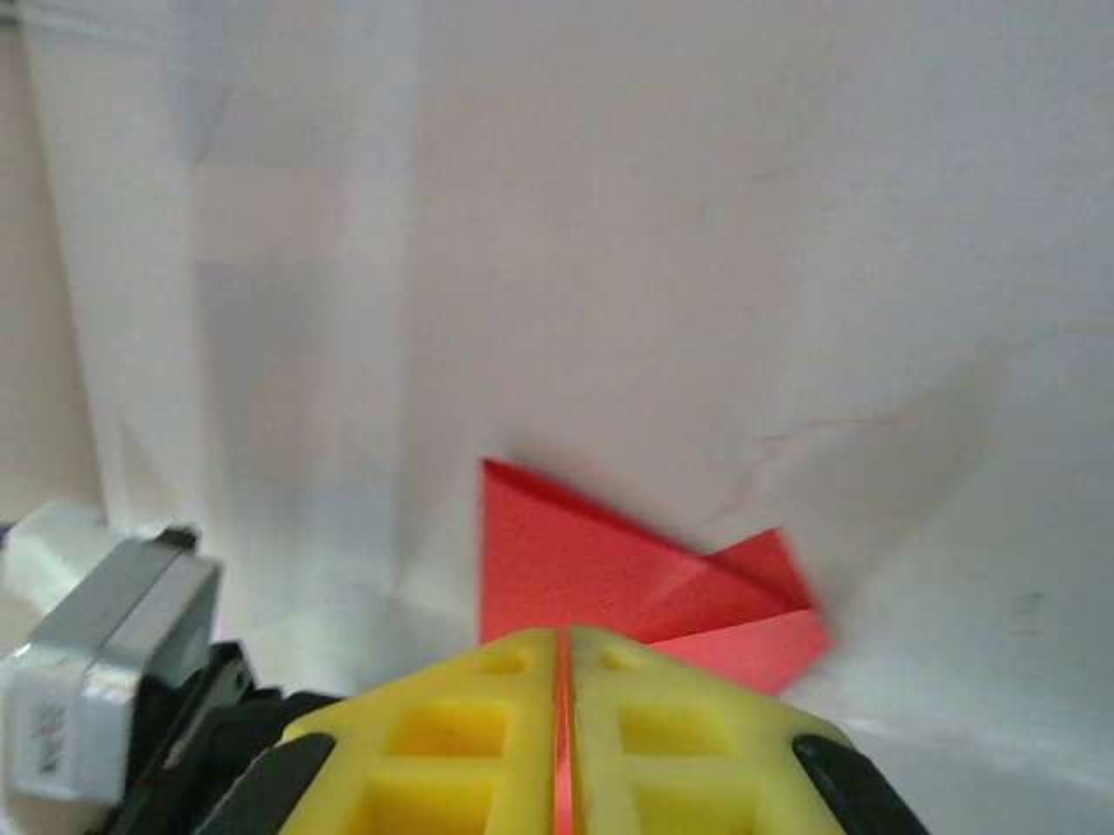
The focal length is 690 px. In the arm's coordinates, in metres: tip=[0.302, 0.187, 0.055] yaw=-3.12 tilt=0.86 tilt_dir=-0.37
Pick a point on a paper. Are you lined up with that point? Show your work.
Paper: pixel (733, 613)
Where the gripper would land, going straight down: (744, 573)
Gap right in the image ~ -0.002 m
Gap up in the image ~ -0.008 m
Image right, in the arm's axes = (cos(yaw), sin(yaw)) = (cos(-3.12), sin(-3.12)) = (-1.000, -0.022)
Image up, in the arm's axes = (-sin(yaw), cos(yaw)) = (0.022, -1.000)
Move = gap right * image right + gap up * image up = -0.002 * (-1.000, -0.022) + (-0.008) * (0.022, -1.000) = (0.002, 0.008) m
Goal = tip + move = (0.302, 0.187) + (0.002, 0.008) = (0.304, 0.195) m
Distance to move = sqrt(0.002**2 + 0.008**2) = 0.008 m
Lined up (within 0.02 m)? 0.008 < 0.02, so yes
